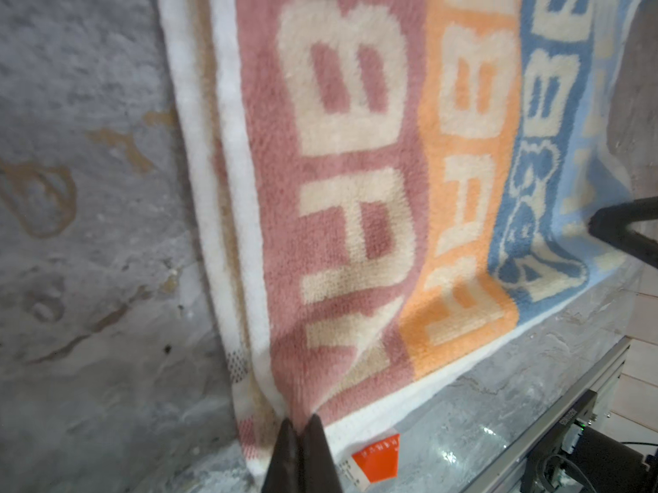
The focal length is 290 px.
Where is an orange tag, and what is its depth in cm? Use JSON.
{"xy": [371, 465], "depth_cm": 12.8}
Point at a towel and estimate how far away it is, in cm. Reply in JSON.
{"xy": [403, 166], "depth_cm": 9.4}
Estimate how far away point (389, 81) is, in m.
0.08
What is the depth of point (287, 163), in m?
0.08
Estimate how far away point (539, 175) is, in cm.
14.7
